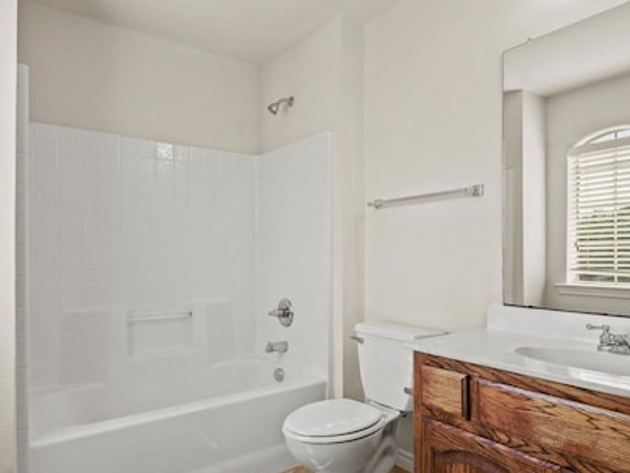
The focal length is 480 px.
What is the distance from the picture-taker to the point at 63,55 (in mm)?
2564

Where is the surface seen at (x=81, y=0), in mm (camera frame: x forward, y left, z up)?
(2455, 1195, 1201)

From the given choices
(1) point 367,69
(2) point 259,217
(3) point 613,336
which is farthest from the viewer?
(2) point 259,217

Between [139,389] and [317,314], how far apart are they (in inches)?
43.6

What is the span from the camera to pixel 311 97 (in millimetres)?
2810

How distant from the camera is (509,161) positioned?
198cm

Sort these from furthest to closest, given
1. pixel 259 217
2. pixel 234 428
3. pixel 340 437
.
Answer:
pixel 259 217 > pixel 234 428 > pixel 340 437

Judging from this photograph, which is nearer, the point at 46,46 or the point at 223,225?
the point at 46,46

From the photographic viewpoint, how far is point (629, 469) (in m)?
1.11

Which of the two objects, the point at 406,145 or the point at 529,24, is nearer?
the point at 529,24

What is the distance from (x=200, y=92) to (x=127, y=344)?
1.60m

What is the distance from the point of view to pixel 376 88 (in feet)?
8.55

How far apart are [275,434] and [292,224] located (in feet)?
3.94

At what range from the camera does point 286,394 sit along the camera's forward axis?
240 cm

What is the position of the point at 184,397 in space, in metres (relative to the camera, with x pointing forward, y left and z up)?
(2.84, 0.79, -0.97)

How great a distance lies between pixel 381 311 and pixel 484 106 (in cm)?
111

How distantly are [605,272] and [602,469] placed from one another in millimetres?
742

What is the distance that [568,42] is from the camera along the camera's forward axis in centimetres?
182

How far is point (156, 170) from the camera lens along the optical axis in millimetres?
2829

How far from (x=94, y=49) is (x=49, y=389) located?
185 cm

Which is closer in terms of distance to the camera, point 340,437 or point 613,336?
point 613,336

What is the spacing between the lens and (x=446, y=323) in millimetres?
2206

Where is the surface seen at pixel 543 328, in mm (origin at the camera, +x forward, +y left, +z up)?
(1792, -842, -343)
